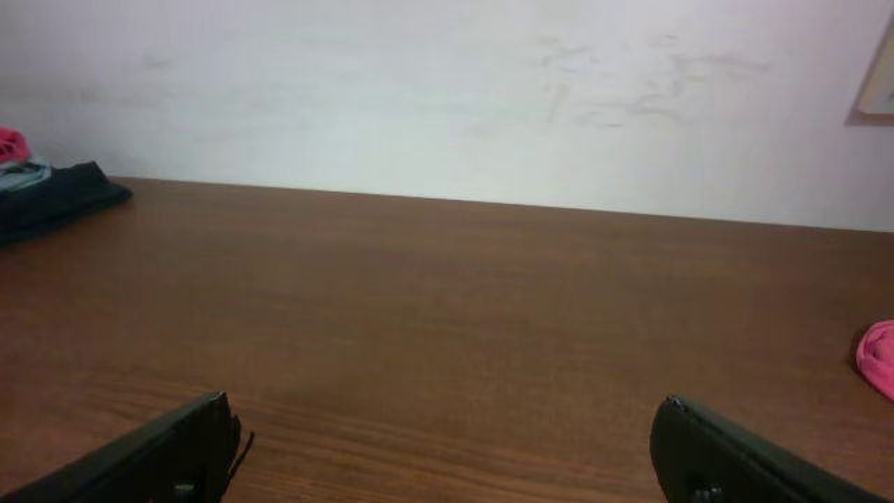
<question>how far ahead of the gripper tips is the wrinkled cloth at pixel (876, 343) along its axis
Measure in millimeters. Just the number.</question>
<answer>226</answer>
<question>Which side of the fingers is the wrinkled cloth at pixel (876, 343) on, and how far over, in millimeters?</question>
<answer>343 right</answer>
